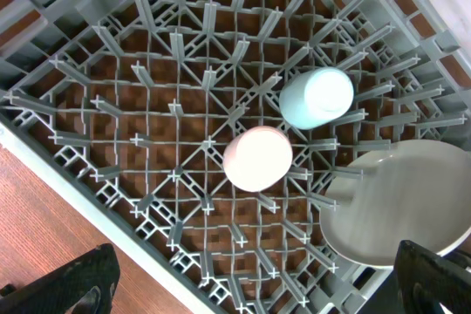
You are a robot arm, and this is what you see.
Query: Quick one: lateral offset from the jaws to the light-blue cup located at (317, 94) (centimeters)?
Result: Right: 6.4 cm
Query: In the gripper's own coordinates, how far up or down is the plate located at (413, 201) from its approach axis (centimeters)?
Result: Down: 11.7 cm
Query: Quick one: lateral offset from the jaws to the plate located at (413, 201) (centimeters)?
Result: Right: 18.0 cm
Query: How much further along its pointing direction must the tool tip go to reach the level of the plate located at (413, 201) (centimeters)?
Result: Approximately 20.1 cm
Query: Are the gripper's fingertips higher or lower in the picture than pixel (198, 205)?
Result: Lower
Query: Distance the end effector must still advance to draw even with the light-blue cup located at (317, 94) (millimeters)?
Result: Approximately 236 mm
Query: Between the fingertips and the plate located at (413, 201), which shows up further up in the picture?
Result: The plate located at (413, 201)
